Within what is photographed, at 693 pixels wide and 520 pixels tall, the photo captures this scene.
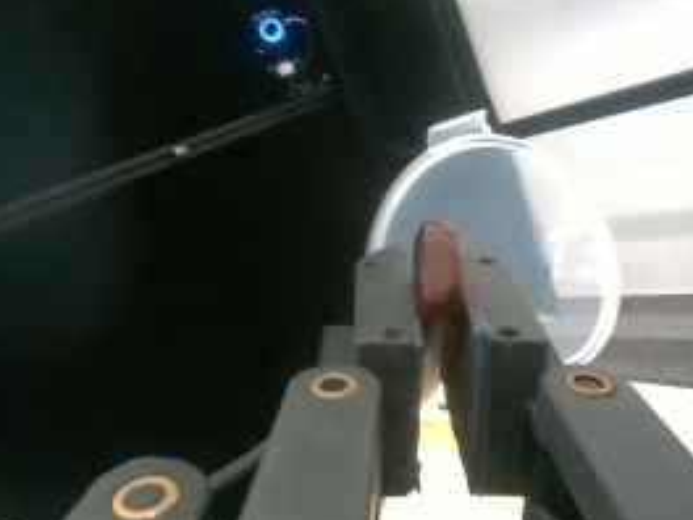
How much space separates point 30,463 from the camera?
111.4cm

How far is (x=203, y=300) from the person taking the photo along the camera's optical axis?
52.02 inches

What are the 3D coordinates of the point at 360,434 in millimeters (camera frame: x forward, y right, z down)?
(63, 2, 19)

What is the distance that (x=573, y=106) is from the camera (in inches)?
45.78

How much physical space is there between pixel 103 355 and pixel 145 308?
0.126m

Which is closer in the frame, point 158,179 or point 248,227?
point 158,179

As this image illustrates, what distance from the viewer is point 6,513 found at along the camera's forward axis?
109.0 cm

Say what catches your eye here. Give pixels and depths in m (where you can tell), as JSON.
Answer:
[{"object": "clear lid", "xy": [528, 256]}, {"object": "spoon", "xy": [431, 266], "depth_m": 0.094}]

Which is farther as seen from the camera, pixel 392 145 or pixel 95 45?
pixel 392 145

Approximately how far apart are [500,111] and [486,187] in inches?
62.45

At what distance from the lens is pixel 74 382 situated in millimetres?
1161

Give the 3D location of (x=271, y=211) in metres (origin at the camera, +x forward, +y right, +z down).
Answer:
(1.427, -0.183, -0.120)

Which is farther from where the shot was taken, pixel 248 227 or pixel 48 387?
pixel 248 227

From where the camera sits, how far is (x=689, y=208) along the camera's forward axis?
1.652 metres

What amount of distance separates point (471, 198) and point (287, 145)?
119.5 cm

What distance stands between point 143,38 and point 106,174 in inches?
12.51

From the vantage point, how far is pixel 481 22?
1673 millimetres

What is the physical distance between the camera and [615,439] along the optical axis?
2.31 inches
